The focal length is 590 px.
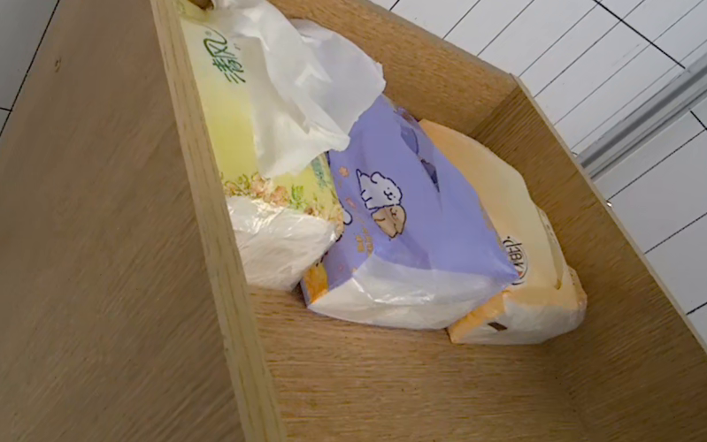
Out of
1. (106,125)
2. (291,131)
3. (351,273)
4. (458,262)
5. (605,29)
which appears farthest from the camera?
(605,29)

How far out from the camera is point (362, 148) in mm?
296

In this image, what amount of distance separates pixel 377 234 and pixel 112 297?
4.80 inches

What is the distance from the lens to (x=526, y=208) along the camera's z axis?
404mm

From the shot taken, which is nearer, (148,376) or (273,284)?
(148,376)

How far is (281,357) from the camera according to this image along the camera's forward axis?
26.0 cm

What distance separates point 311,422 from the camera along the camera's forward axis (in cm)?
25.4

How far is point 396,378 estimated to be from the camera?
30.6 cm

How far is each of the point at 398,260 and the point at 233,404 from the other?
5.75 inches

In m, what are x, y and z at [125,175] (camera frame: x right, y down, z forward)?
(-0.078, -0.014, 0.193)

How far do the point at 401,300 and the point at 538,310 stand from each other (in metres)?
0.103

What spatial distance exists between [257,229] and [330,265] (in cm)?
4.6

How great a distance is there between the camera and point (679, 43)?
0.773 m

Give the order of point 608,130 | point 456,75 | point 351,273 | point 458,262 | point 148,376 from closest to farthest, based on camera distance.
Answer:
1. point 148,376
2. point 351,273
3. point 458,262
4. point 456,75
5. point 608,130

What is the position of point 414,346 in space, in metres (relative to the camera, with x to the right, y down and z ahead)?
(0.028, 0.060, 0.329)

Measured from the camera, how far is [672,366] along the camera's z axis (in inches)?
14.83

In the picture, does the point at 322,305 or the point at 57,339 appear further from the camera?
the point at 322,305

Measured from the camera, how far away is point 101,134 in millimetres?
212

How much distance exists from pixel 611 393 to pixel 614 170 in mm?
554

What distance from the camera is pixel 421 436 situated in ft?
0.974

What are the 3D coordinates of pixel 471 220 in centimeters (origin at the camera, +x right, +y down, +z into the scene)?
(5.8, -0.2, 33.1)

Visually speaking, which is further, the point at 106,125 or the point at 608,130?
the point at 608,130

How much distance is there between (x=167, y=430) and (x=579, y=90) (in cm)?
72.2
